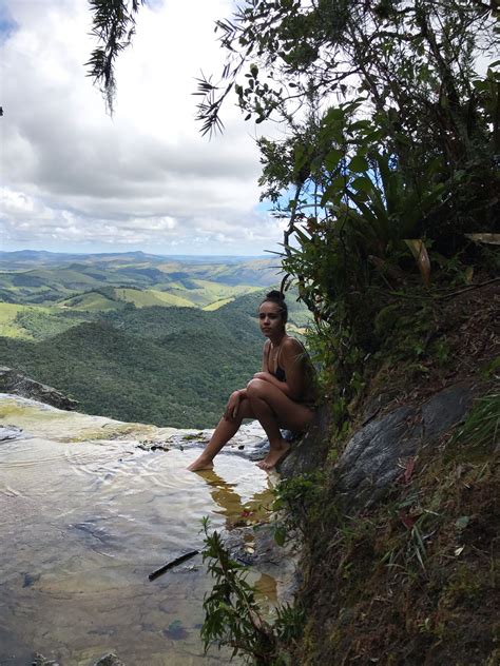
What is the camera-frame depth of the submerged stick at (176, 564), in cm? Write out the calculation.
Opposite edges: (148, 578), (198, 550)
Actual size across the line of sight ≈ 38.6 cm
Apparent size = √((198 − 148)² + (578 − 550)²) = 57 px
Focal length ≈ 500 px
Distance from the camera = focal length × actual size / apparent size = 500 × 38.6 / 57 = 338.6 cm
